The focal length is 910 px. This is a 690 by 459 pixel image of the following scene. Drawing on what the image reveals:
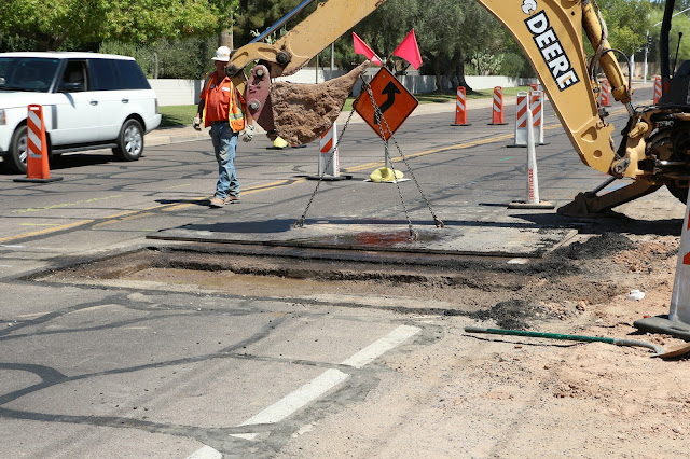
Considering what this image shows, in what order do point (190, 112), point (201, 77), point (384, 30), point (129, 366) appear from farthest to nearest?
point (384, 30), point (201, 77), point (190, 112), point (129, 366)

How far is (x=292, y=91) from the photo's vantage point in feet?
28.7

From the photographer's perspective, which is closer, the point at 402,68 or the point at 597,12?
the point at 597,12

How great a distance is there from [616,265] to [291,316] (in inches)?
129

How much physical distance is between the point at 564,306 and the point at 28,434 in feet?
13.3

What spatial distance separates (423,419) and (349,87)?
477 cm

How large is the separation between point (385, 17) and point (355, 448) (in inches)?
1871

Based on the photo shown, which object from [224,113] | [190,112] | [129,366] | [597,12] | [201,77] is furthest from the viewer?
[201,77]

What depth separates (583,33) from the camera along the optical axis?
32.7 ft

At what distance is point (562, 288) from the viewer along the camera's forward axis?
24.3ft

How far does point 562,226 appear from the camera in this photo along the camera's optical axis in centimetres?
1005

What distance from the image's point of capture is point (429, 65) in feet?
216

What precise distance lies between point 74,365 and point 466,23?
5015cm

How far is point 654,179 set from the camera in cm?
972

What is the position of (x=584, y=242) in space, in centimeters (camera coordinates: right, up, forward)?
(239, -13, 908)

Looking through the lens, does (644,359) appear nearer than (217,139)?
Yes

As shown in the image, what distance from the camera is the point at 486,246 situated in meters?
8.77

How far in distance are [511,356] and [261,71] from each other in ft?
13.9

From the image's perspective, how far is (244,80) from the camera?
8.82 metres

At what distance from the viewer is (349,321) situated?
6.55 metres

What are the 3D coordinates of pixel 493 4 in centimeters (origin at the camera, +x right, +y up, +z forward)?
(152, 230, 934)

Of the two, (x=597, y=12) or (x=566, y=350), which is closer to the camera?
(x=566, y=350)

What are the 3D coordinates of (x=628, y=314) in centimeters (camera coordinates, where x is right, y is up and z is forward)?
(205, -61, 660)
